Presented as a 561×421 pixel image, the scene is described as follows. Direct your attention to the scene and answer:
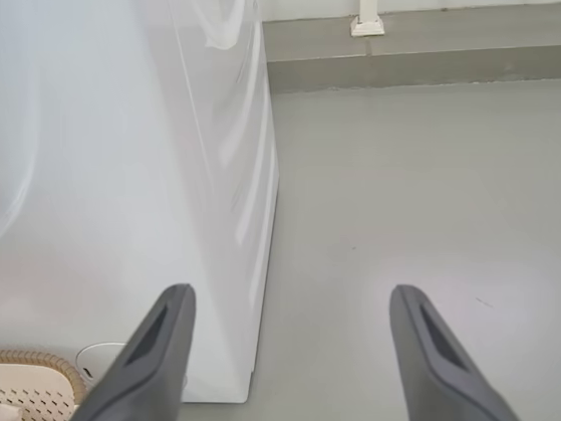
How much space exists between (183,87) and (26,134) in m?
0.11

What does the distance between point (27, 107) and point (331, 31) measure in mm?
994

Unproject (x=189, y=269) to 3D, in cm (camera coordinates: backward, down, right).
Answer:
(-38.4, 4.7, -7.3)

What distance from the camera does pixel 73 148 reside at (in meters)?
0.32

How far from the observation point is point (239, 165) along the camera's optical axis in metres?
0.52

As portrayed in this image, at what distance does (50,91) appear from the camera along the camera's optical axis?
0.983ft

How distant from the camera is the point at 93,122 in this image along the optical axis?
0.31m

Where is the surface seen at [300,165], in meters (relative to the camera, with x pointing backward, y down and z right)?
(-0.920, -0.081, 0.034)

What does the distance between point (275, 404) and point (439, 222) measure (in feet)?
1.27

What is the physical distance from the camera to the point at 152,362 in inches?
3.20

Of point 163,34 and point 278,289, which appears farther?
point 278,289

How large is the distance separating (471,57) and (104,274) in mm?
944

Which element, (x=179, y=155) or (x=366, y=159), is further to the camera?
(x=366, y=159)

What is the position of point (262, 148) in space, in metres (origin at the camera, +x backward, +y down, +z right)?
(-0.687, -0.084, -0.027)

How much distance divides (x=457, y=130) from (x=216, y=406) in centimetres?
70.2

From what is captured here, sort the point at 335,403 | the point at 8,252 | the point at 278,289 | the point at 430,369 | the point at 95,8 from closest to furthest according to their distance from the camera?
the point at 430,369, the point at 95,8, the point at 8,252, the point at 335,403, the point at 278,289

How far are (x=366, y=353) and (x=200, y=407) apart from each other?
0.670ft

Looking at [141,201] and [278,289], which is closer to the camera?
[141,201]

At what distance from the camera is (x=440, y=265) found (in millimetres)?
684

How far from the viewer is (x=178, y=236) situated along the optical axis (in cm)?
36.2

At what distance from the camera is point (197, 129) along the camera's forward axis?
1.215 feet

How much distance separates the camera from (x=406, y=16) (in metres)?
1.25

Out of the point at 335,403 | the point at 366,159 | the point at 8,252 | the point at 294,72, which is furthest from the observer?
the point at 294,72
